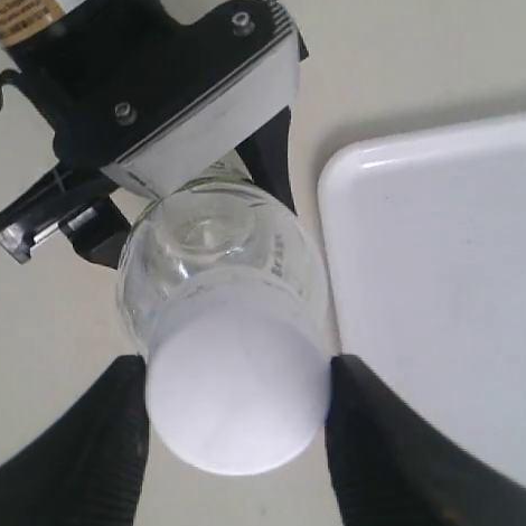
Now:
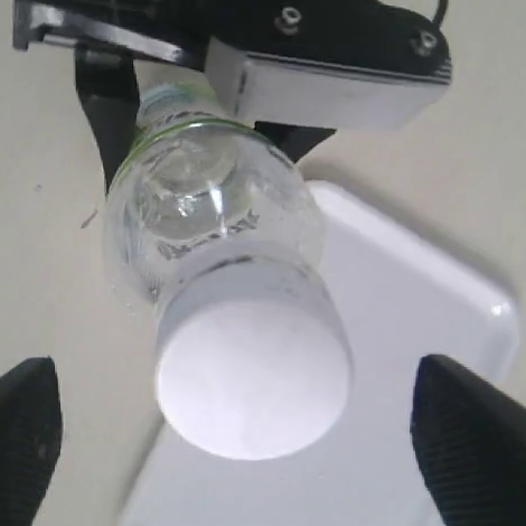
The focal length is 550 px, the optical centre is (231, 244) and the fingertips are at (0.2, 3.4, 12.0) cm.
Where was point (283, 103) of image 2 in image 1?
[182, 163]
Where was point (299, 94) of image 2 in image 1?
[185, 147]
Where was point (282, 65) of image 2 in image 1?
[148, 145]
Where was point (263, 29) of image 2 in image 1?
[112, 136]
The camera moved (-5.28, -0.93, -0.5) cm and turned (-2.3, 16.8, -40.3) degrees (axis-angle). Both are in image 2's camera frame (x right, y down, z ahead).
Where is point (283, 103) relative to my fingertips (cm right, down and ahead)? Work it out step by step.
Same point in image 1: (182, 163)
Lens distortion: small
Corrected for the turn = (182, 163) rotated by (2.3, -16.8, 40.3) degrees = (101, 67)
Disparity in x = 101 - 283 = -182 px
Pixels from centre = 101 - 231 = -130 px
Depth = (focal length * move right - pixels from centre * move ahead) / disparity = (550 * (-5.28) - (-130) * (-0.5)) / (-182) = (-2904 - 65) / (-182) = -2969 / (-182) = 16.3 cm
Right of the camera = (x - centre x) * depth / focal length = (283 - 231) * 16.3 / 550 = 1.5 cm
Down from the camera = (y - centre y) * depth / focal length = (103 - 244) * 16.3 / 550 = -4.2 cm
From the fingertips = (right, down, depth) - fingertips = (1.5, -4.2, 16.3) - (0.2, 3.4, 12.0) = (1.3, -7.6, 4.3) cm
Between the fingers? no
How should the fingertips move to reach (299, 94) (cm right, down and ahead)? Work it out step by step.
Same point in image 1: (185, 147)
Lens distortion: small
Corrected for the turn = (185, 147) rotated by (2.3, -16.8, 40.3) degrees = (115, 57)
Disparity in x = 115 - 299 = -184 px
Pixels from centre = 115 - 231 = -116 px
Depth = (focal length * move right - pixels from centre * move ahead) / disparity = (550 * (-5.28) - (-116) * (-0.5)) / (-184) = (-2904 - 58) / (-184) = -2962 / (-184) = 16.1 cm
Right of the camera = (x - centre x) * depth / focal length = (299 - 231) * 16.1 / 550 = 2.0 cm
Down from the camera = (y - centre y) * depth / focal length = (94 - 244) * 16.1 / 550 = -4.4 cm
From the fingertips = (right, down, depth) - fingertips = (2.0, -4.4, 16.1) - (0.2, 3.4, 12.0) = (1.8, -7.8, 4.1) cm
Between the fingers? no
